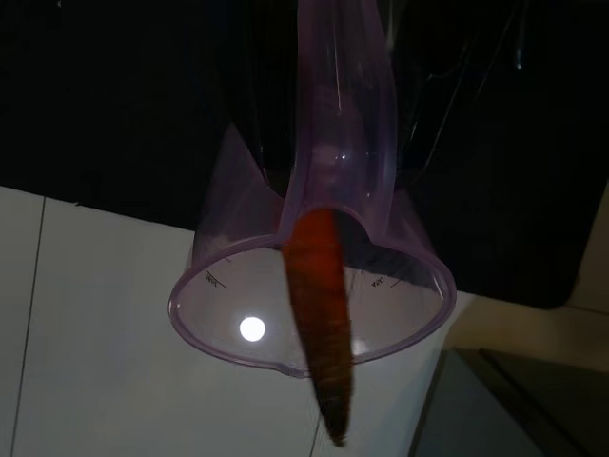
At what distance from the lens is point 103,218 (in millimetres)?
666

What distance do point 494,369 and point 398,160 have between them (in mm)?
692

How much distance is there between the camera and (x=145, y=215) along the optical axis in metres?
0.663

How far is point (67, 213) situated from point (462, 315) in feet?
2.473

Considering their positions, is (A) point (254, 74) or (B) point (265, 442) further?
(B) point (265, 442)

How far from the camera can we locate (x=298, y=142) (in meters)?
0.079

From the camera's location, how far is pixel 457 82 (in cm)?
6.7

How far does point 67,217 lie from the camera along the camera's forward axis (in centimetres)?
66.7

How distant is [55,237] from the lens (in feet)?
2.214

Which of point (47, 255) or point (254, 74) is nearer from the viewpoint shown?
point (254, 74)

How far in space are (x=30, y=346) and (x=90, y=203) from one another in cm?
30.6

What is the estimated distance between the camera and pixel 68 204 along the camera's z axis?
664 millimetres

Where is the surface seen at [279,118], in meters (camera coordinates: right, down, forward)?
(-0.005, -0.023, 0.073)

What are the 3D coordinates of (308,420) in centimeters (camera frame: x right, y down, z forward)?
(0.9, 36.3, 74.8)

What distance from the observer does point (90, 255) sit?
2.229ft

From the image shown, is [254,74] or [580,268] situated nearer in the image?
[254,74]

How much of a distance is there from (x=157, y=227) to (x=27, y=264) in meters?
0.254

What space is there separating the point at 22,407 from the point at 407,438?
0.771 m

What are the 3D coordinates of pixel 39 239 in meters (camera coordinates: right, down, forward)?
(-0.474, 0.005, 0.676)

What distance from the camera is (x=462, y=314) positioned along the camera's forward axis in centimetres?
73.3
